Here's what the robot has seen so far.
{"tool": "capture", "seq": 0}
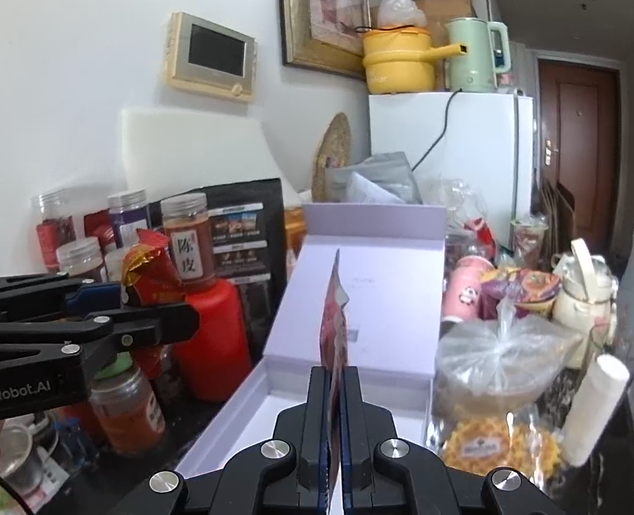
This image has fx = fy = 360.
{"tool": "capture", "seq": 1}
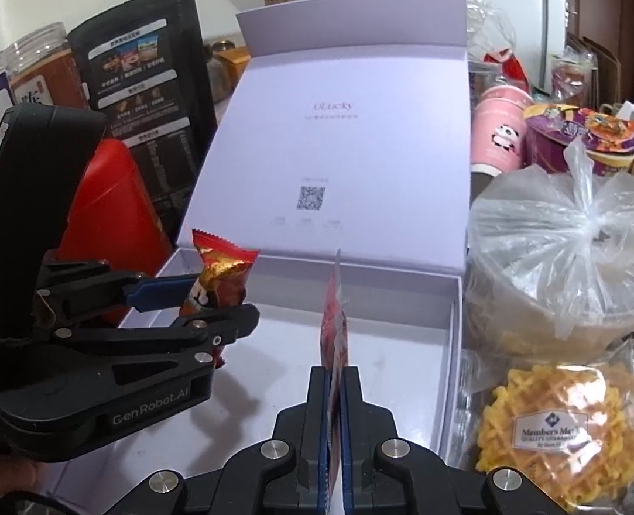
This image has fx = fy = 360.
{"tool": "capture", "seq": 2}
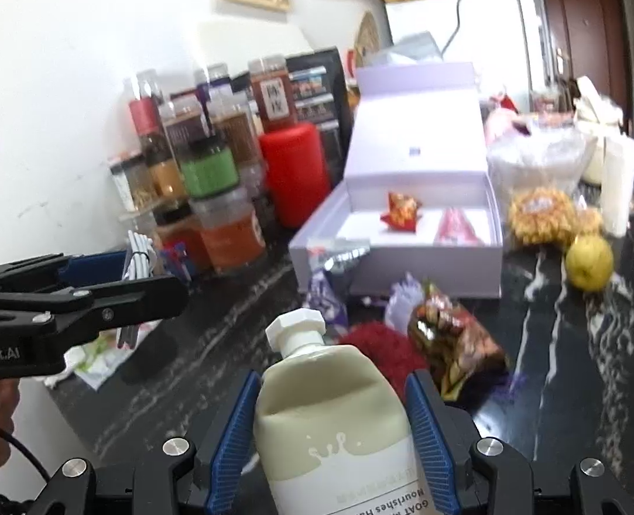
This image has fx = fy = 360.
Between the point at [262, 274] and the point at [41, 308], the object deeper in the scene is the point at [262, 274].
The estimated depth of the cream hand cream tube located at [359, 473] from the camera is 93 mm.
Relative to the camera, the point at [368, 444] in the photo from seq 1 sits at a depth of 80 mm.
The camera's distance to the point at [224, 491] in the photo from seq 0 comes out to 62 mm.
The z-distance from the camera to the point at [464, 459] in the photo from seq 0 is 291 mm.
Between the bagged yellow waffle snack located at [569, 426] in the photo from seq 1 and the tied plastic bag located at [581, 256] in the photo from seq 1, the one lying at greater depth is the tied plastic bag.
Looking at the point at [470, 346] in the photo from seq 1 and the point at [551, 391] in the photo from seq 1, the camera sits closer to the point at [551, 391] in the photo from seq 1.
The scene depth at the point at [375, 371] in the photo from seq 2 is 112 mm.
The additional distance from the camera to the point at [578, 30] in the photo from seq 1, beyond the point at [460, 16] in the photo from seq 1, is 1915 mm.
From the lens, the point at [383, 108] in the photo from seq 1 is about 268 mm away.
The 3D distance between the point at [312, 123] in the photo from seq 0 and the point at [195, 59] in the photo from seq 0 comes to 441 mm.
